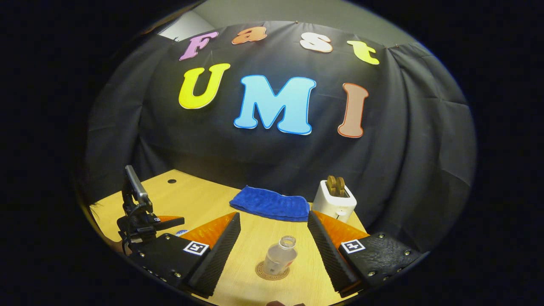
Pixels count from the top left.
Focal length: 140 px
[request] Report the depth value at the point at (209, 131).
A) 23.5 inches B) 33.5 inches C) 16.5 inches D) 47.9 inches
[reply] A) 23.5 inches
[request] Which of these is closer to the viewer: the point at (227, 178) or the point at (245, 118)?
A) the point at (227, 178) B) the point at (245, 118)
[reply] B) the point at (245, 118)
[request] the depth at the point at (186, 219)?
A) 14.6 inches B) 3.4 inches C) 7.0 inches D) 30.3 inches
[reply] A) 14.6 inches
[request] From the camera, how far is the point at (315, 164)?
A) 12.0 inches B) 21.8 inches
[reply] B) 21.8 inches
